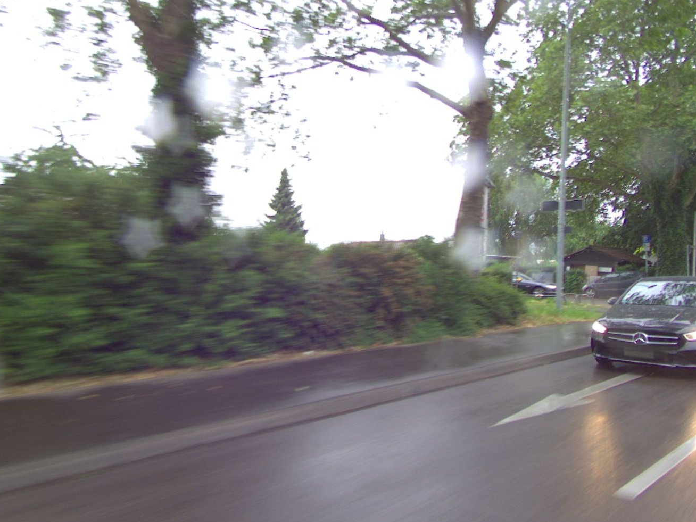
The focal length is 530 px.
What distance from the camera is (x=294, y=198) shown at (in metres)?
50.6

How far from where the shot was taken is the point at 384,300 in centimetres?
1057

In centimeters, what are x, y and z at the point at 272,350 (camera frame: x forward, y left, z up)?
(863, 126, -143)

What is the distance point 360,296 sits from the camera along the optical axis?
10532mm

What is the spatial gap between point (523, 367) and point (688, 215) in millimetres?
30123

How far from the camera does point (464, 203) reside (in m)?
14.6

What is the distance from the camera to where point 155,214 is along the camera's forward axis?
24.5 ft

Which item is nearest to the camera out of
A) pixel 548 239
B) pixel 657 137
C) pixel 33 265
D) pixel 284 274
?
pixel 33 265

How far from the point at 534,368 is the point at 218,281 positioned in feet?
17.5

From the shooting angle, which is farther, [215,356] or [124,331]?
[215,356]

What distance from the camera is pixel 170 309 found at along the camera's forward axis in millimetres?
7251

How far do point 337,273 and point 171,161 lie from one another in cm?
401

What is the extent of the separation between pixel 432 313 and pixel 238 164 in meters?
8.40

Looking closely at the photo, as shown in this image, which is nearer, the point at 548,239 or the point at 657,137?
the point at 657,137

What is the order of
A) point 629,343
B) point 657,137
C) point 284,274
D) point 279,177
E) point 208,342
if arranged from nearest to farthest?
point 208,342 < point 284,274 < point 629,343 < point 657,137 < point 279,177

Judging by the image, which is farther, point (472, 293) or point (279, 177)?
point (279, 177)

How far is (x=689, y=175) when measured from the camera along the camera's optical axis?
33290mm

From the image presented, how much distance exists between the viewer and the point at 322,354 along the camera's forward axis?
8.79 metres

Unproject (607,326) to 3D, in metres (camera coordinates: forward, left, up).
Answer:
(9.52, -4.36, -1.08)

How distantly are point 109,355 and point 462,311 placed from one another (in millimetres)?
7804

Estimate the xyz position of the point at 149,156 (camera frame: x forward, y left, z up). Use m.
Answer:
(7.74, 3.00, 1.53)

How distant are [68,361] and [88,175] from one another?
230 cm

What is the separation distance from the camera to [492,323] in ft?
45.0
